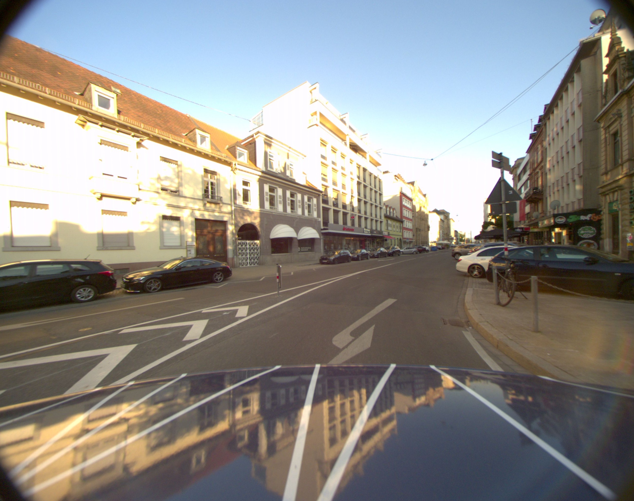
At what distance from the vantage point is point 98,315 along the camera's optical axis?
6.42 meters

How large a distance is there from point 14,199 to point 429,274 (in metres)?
19.4

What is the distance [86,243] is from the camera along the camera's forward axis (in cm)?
1084

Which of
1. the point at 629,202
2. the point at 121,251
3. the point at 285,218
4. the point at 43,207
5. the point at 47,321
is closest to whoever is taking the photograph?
the point at 47,321

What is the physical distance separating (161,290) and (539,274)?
44.0ft

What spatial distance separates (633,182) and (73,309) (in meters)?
27.7

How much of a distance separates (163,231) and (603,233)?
1165 inches

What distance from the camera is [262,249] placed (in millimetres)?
19941

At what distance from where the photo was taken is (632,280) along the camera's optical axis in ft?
16.6

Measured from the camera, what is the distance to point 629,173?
12827mm

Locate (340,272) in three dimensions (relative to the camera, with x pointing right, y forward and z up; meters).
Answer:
(1.47, 14.91, -1.34)

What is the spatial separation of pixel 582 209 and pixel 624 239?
478cm

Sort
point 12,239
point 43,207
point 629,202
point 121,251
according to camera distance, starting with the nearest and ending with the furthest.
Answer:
point 12,239 → point 43,207 → point 121,251 → point 629,202

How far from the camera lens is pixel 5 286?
20.7 feet

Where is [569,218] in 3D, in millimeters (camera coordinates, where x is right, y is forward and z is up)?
(19370, 17155, 2667)

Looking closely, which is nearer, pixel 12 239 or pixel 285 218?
pixel 12 239

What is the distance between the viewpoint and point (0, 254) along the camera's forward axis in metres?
8.85

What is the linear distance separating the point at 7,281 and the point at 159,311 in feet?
17.4

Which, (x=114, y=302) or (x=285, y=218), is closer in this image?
(x=114, y=302)

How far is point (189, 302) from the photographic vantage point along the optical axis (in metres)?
7.58

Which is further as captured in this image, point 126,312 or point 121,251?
point 121,251

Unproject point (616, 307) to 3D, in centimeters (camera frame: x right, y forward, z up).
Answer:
(696, 519, -126)

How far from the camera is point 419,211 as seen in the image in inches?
3065
